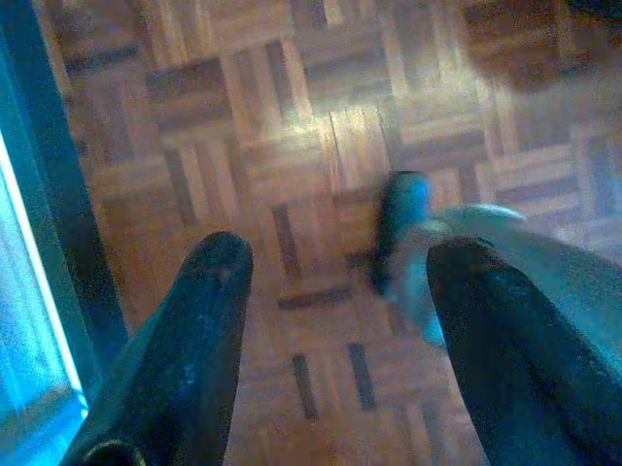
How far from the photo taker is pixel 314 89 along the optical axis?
1.921ft

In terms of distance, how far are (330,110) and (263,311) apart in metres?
0.326

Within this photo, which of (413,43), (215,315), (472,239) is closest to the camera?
(215,315)

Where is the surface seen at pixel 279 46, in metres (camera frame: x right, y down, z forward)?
(-0.049, -0.276, 0.580)

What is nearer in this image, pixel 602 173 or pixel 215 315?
pixel 215 315

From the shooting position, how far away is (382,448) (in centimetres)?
65.2

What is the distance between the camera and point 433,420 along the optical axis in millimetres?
644

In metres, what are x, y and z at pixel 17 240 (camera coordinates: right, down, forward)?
(-0.398, 0.008, 0.534)

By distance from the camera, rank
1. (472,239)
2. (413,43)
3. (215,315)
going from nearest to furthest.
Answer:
1. (215,315)
2. (472,239)
3. (413,43)

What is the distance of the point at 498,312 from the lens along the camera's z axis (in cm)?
6.8

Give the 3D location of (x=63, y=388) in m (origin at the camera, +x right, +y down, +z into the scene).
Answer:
(-0.373, 0.231, 0.592)

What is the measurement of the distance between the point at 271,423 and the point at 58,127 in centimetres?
57.1

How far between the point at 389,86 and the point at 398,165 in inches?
4.55

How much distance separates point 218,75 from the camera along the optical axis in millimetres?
590

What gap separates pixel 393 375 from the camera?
63.3 cm

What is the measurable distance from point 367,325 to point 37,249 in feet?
1.606

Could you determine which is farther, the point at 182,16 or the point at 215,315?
the point at 182,16

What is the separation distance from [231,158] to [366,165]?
0.670 feet

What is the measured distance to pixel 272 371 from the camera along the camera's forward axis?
2.094ft

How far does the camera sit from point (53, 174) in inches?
23.56

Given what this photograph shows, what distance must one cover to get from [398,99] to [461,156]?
125 millimetres

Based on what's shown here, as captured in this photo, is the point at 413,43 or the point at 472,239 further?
the point at 413,43

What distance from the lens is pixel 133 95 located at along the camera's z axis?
59.8 centimetres
